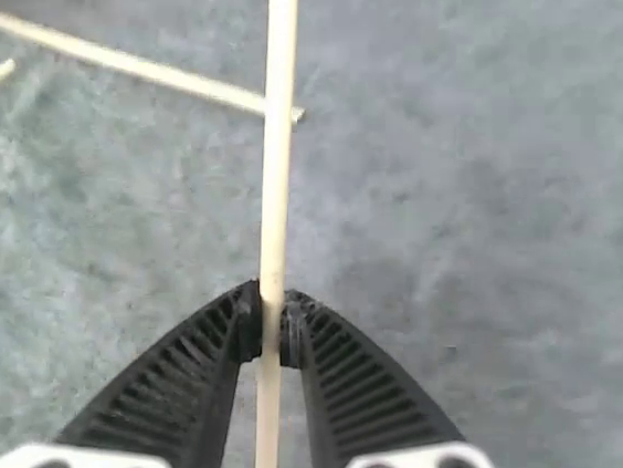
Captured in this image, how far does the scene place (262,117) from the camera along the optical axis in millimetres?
205

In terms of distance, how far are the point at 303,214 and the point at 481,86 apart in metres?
0.100

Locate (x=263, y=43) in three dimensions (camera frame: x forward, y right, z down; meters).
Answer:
(0.218, -0.021, -0.084)

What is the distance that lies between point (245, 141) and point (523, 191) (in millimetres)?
114

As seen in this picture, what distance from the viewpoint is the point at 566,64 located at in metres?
0.226

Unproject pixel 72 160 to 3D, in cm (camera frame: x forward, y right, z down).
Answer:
(19.1, -9.2, -2.8)

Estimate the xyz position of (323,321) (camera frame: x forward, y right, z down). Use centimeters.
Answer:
(12.0, 0.3, 2.1)

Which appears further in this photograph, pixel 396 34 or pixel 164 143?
pixel 396 34

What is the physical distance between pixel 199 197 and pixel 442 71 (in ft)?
0.393

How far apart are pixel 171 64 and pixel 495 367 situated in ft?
0.573

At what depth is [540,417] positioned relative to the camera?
0.172 metres

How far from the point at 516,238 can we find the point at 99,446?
0.165 m

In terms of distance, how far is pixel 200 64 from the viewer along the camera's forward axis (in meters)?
0.211

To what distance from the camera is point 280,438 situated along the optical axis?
16.4 cm

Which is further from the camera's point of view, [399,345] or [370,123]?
[370,123]

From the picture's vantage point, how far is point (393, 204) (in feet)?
0.644

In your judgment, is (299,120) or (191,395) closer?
(191,395)

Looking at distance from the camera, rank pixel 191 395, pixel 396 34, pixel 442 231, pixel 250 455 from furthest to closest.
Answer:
pixel 396 34
pixel 442 231
pixel 250 455
pixel 191 395

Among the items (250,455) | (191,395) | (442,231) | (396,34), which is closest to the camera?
(191,395)

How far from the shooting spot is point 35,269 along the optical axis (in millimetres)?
177

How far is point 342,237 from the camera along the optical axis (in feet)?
0.624

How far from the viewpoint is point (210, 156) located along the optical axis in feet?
0.646

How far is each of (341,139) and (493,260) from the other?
76 millimetres
